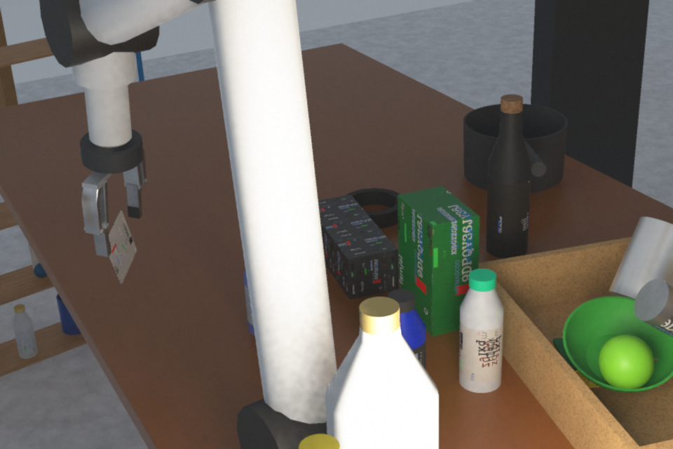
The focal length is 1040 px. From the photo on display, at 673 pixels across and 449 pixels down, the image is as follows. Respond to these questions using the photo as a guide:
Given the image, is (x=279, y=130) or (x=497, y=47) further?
(x=497, y=47)

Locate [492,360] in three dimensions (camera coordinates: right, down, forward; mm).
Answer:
(177, 154, 1179)

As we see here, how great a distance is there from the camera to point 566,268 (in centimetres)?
134.6

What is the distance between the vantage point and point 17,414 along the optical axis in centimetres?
275.9

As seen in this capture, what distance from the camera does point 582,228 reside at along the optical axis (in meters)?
1.561

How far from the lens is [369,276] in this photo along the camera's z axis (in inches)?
54.82

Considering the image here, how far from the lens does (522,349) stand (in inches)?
47.21

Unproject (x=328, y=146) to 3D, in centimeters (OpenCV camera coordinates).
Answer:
(-1.5, -14.1, 189.6)

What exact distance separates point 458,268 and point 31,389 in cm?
191.0

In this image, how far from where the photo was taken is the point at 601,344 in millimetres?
1190

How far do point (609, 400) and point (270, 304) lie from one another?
1.564 ft

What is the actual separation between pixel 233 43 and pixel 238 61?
1.5 centimetres

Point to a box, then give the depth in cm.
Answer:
(437, 255), 125.8 cm

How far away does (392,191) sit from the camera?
164.9 cm

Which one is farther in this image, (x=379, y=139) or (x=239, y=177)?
(x=379, y=139)

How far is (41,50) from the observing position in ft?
8.957

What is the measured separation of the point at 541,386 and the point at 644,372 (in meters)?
0.117

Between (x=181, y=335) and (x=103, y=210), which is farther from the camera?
(x=181, y=335)
